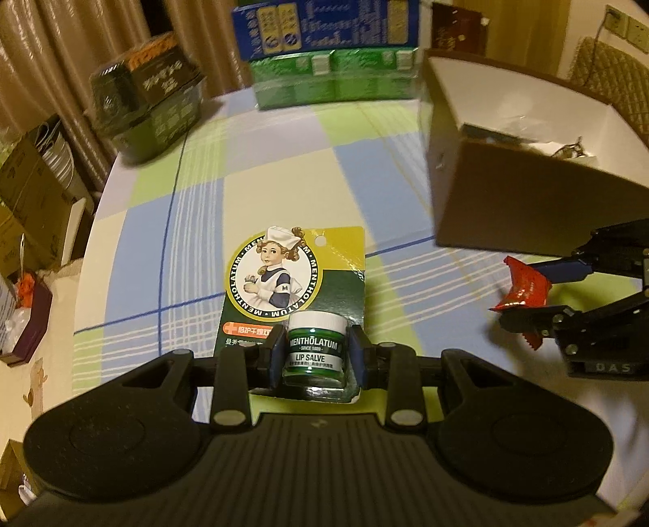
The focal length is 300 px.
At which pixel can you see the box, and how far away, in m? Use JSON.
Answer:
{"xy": [506, 194], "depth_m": 0.203}

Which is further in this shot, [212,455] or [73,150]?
[73,150]

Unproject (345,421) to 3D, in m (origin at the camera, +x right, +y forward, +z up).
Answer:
(0.006, 0.060, -0.036)

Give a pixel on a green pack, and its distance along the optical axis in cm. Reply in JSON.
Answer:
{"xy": [333, 77], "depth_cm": 40.3}

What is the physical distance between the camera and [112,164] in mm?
1167

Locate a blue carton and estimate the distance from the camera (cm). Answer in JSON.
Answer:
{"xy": [324, 28], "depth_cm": 34.3}

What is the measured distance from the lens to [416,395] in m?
0.07

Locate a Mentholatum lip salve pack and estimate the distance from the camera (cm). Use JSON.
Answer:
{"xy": [300, 283], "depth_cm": 16.8}

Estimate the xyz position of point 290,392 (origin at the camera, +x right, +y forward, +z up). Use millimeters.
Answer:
(-15, 137, -65)

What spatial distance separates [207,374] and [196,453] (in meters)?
0.04

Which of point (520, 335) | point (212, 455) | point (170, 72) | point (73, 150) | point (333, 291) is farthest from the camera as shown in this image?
point (73, 150)

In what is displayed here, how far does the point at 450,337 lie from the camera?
222 mm

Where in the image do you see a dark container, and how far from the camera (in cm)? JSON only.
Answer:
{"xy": [149, 101], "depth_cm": 33.0}

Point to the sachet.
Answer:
[525, 288]

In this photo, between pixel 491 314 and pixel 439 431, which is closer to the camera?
pixel 439 431

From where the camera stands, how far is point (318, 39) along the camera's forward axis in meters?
0.36

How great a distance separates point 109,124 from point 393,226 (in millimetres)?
397

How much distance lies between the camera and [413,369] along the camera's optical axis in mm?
81

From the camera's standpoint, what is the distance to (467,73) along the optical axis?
0.32 m

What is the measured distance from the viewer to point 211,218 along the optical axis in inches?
12.55

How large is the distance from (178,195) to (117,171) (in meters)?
0.18

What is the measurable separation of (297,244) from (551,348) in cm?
23.3

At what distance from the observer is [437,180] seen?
0.874 feet
